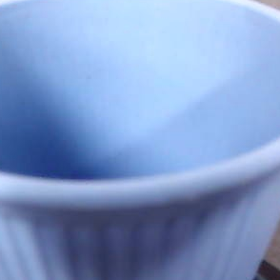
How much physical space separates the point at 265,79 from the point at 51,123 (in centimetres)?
5.9

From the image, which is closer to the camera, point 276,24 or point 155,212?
point 155,212

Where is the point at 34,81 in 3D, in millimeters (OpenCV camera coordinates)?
(-28, -16, 114)

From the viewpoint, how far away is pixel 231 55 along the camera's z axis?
104mm

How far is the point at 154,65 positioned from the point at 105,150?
0.101 feet

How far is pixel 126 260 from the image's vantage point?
0.059 m

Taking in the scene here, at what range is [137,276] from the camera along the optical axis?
62mm

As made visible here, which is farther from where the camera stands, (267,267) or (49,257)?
(267,267)

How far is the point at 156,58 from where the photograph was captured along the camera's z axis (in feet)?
0.381

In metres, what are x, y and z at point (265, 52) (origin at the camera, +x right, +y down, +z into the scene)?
(0.027, -0.018, 0.095)

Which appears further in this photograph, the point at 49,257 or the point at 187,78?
the point at 187,78

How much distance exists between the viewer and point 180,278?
0.064m

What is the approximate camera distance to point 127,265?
5.9 cm

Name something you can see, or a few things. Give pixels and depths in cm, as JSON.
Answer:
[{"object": "cup", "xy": [109, 210], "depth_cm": 5.1}]

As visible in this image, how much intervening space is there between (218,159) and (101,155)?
0.037 metres

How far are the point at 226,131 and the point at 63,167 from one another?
51mm

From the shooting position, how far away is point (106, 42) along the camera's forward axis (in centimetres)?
11.6

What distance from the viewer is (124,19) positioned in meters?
0.113
